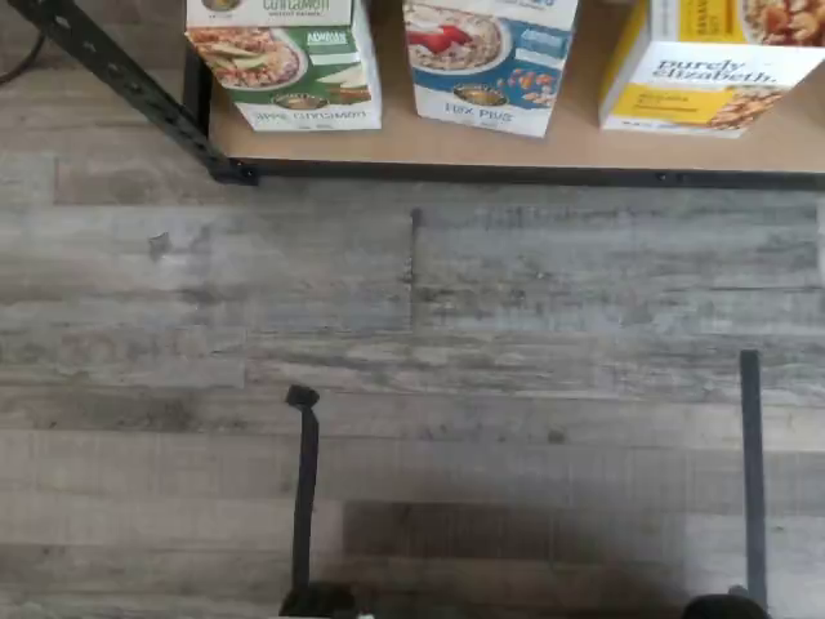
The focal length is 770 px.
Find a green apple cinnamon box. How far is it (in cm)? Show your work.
Pixel: (293, 61)
Edges: (208, 65), (375, 65)
Size in pixels = 375 − 208 = 167 px
Physical size ≈ 13.8 cm
Distance = focal length × physical size / size in pixels = 770 × 13.8 / 167 = 63.6 cm
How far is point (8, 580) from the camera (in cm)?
83.7
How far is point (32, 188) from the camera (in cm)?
87.0
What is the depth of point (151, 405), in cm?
84.4
